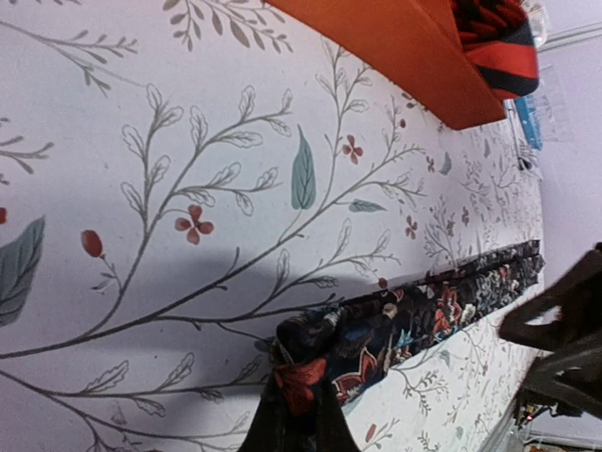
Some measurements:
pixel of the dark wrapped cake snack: not visible
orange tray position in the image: (x=396, y=56)
